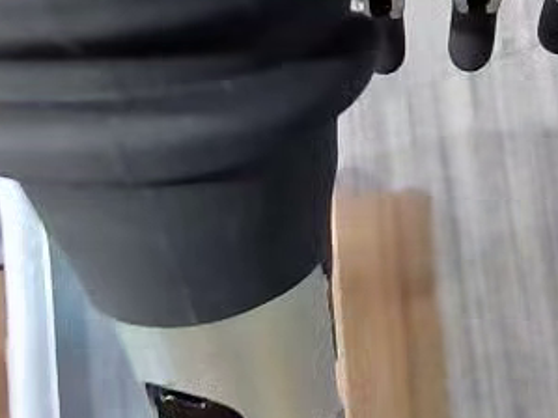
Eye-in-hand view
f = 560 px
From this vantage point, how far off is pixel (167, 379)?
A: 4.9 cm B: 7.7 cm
B
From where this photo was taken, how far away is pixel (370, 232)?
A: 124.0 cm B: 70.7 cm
B
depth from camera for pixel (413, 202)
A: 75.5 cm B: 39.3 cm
A
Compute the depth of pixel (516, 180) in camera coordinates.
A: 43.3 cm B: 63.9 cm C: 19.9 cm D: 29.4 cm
B
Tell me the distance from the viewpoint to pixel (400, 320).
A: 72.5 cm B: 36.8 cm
A
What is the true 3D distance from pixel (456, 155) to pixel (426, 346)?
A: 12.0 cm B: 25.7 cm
B
